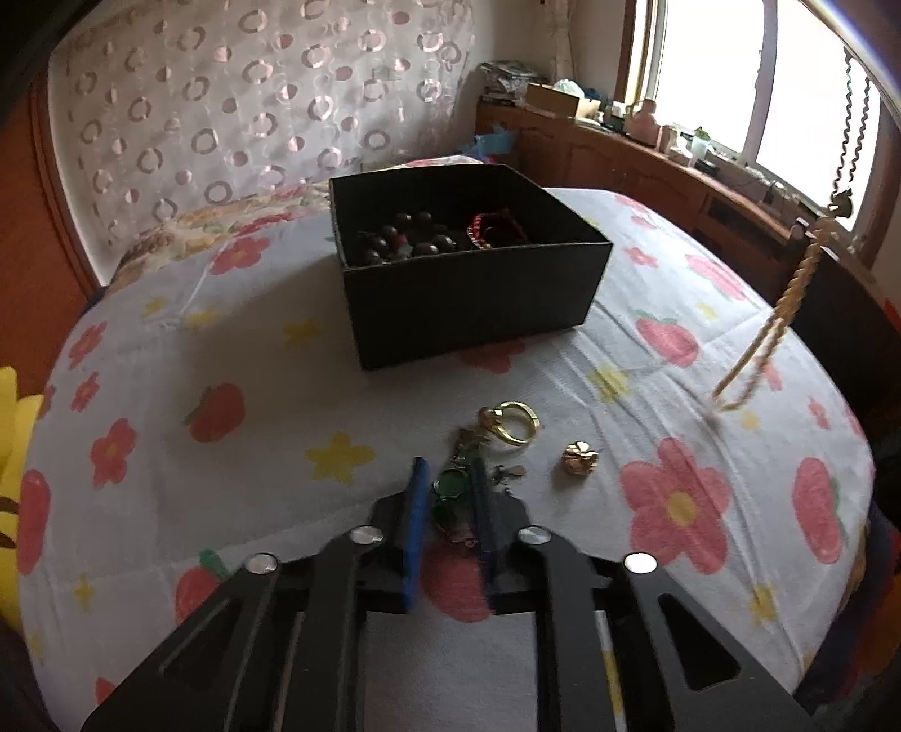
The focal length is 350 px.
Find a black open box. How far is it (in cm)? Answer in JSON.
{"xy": [467, 270], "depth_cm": 13.4}
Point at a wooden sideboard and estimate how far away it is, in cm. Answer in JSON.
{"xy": [647, 164], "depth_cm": 99.5}
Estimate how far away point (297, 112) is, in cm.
125.6
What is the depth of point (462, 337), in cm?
16.4
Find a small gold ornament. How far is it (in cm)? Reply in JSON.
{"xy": [576, 456], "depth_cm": 13.3}
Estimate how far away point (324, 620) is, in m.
0.049
